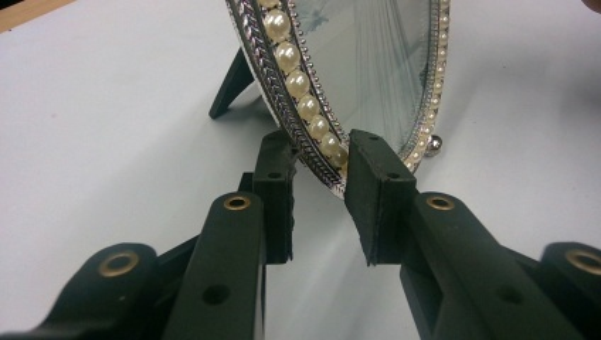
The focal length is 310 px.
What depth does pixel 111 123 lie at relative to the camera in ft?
0.640

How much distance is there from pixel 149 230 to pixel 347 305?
0.101 m

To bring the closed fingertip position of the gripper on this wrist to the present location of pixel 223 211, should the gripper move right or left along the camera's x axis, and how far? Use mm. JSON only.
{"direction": "left", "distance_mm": 23}

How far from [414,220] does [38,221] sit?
17.8 cm

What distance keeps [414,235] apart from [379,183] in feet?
0.050

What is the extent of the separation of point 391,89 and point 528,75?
168 mm

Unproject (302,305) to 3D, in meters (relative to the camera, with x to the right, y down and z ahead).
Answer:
(0.001, 0.057, 0.130)

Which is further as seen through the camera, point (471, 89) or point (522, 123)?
point (471, 89)

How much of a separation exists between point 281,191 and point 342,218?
0.083 metres

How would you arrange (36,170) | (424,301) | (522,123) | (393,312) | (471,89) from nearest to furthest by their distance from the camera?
1. (424,301)
2. (393,312)
3. (36,170)
4. (522,123)
5. (471,89)

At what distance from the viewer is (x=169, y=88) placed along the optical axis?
0.217m

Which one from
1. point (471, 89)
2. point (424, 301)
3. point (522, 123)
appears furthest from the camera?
point (471, 89)

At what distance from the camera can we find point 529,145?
185 millimetres

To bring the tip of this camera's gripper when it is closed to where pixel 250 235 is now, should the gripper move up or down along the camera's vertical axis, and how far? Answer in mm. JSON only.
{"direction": "down", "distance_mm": 18}

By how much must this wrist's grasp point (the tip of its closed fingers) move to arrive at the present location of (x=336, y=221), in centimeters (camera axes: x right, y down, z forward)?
(1.3, 3.0, 4.6)

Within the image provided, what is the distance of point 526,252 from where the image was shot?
0.143 metres

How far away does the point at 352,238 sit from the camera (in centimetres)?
14.8

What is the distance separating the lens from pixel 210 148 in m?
0.183

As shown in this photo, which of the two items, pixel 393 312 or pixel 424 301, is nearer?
pixel 424 301

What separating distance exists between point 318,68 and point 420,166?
107 mm

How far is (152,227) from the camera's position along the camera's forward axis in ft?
0.498

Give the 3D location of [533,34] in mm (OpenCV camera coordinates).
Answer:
(200, -117, 262)

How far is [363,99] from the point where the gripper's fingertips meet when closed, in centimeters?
2.8

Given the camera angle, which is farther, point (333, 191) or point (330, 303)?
point (330, 303)

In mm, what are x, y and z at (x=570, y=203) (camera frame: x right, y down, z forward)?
(142, 17, 160)

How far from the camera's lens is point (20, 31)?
0.260 metres

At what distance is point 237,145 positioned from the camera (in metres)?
0.185
